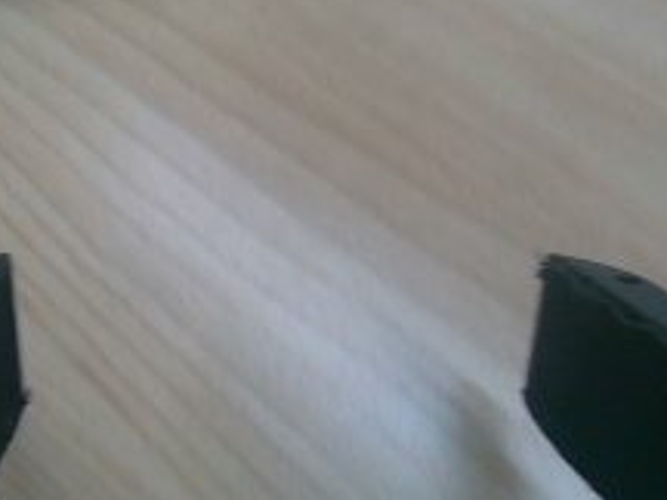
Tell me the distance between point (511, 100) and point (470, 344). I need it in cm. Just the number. 6.0
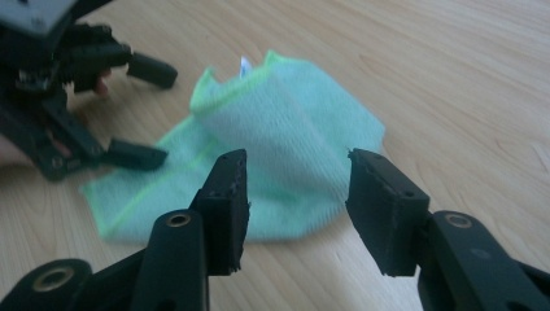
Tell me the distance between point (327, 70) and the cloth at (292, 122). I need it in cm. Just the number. 9.5
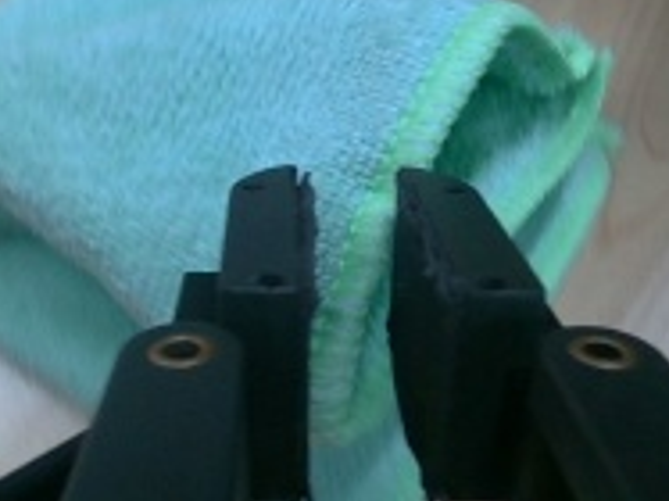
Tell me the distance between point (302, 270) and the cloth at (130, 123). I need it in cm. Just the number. 5.4
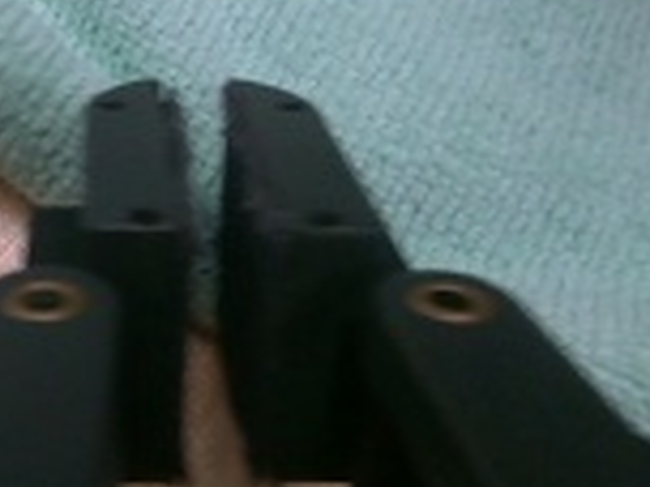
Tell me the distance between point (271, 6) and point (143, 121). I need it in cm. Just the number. 3.1
